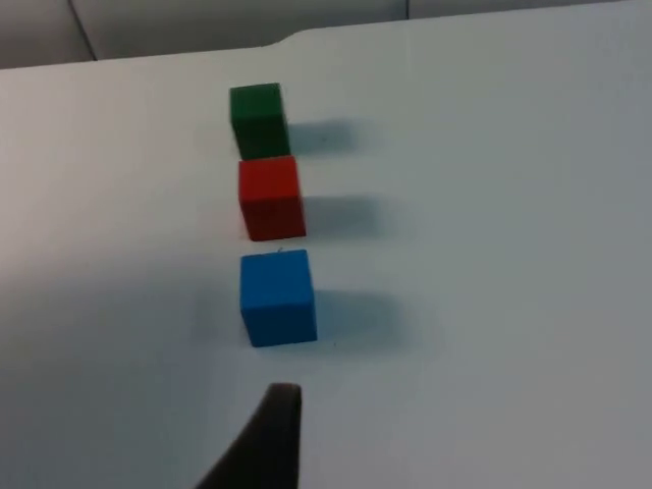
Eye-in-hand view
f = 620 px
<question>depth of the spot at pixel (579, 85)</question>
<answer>I'd estimate 61.1 cm.</answer>
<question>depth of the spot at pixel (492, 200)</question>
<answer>I'd estimate 52.6 cm.</answer>
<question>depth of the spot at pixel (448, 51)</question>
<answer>I'd estimate 66.1 cm.</answer>
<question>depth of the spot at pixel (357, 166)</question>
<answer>I'd estimate 56.2 cm.</answer>
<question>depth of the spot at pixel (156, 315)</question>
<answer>I'd estimate 47.8 cm.</answer>
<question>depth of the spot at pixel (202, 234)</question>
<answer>I'd estimate 52.4 cm.</answer>
